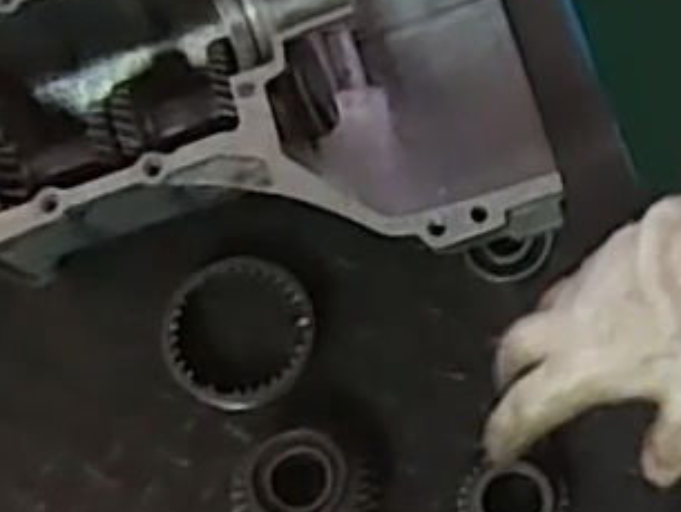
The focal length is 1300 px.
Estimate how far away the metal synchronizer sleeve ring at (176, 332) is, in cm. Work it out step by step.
Edge pixels: (238, 256), (238, 414)
True span ≈ 8.6 cm
Span in pixels = 414 − 256 = 158 px
Distance = focal length × true span ÷ span in pixels = 1300 × 8.6 ÷ 158 = 70.8 cm
